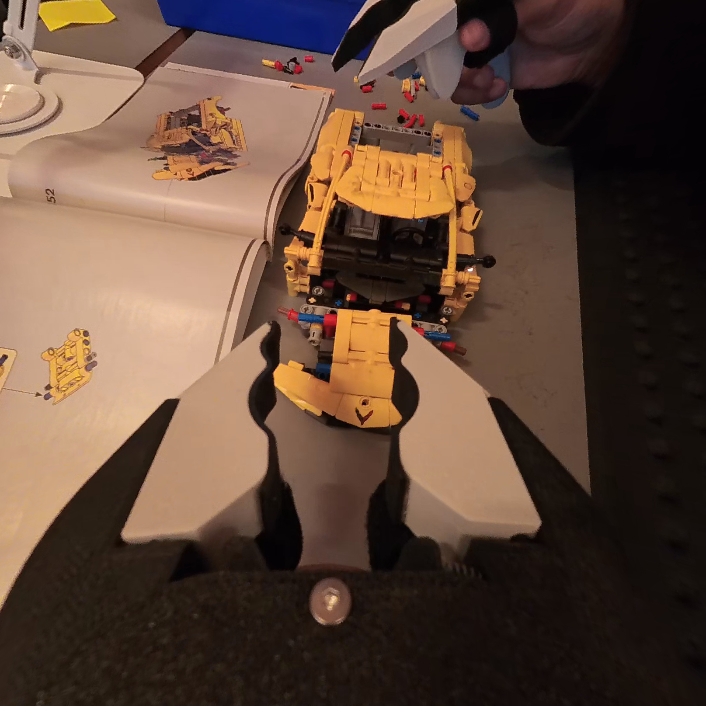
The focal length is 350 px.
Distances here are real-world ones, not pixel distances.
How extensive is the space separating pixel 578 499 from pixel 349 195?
180 millimetres

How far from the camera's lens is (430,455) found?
0.253ft

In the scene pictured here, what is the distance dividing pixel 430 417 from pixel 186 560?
5.9cm

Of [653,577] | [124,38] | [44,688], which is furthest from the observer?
[124,38]

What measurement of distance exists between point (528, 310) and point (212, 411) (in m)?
0.24

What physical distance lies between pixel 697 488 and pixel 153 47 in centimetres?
62.5

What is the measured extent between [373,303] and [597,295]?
0.17 m

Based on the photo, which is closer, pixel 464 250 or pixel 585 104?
pixel 464 250

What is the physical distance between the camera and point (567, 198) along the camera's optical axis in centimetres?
33.1

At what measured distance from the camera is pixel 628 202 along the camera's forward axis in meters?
0.30

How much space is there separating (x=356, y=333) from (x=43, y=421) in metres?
0.17

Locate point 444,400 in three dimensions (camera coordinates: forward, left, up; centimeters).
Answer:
(9.3, -2.4, -1.3)

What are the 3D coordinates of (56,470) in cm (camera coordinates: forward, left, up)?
(17.0, 14.8, -5.9)

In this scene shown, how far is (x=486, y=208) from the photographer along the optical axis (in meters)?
0.31

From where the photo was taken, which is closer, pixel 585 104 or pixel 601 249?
pixel 601 249

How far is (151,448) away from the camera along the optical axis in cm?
7.6

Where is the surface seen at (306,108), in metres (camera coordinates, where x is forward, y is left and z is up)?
(0.366, 0.049, 0.254)

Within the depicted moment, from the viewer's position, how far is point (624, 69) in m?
0.28

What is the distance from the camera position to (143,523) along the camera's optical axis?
0.06 meters

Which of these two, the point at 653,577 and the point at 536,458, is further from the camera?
the point at 653,577

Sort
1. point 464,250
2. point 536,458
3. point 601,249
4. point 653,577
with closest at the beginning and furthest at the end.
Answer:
1. point 536,458
2. point 653,577
3. point 464,250
4. point 601,249

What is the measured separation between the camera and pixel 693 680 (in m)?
0.14

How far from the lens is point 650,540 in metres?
0.17
